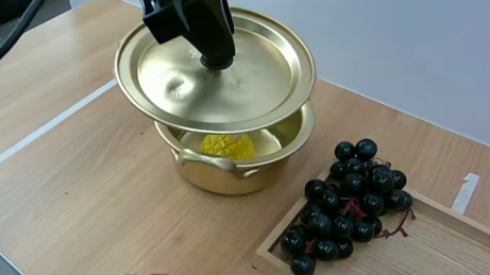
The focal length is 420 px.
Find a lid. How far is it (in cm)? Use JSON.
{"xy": [268, 82], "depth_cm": 35.9}
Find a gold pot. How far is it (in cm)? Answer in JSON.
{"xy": [272, 139], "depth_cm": 42.4}
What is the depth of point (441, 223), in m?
0.400
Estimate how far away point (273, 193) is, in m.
0.444
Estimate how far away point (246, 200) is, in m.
0.439
